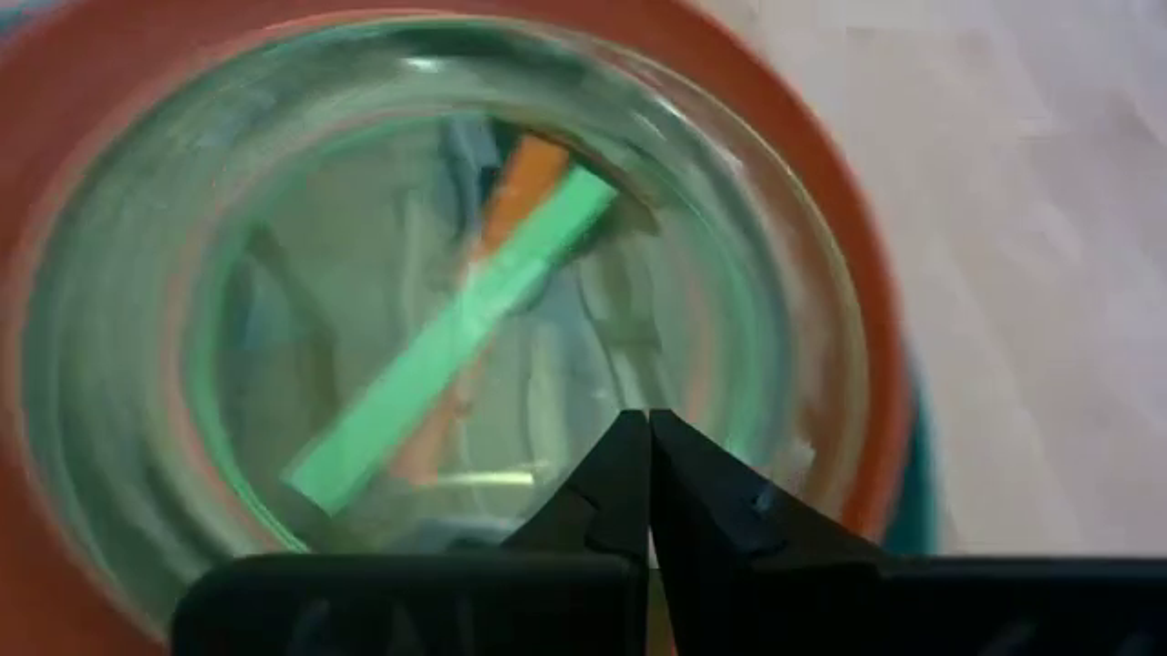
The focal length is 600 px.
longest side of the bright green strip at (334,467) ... 0.10 m
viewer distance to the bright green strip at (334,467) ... 0.13 m
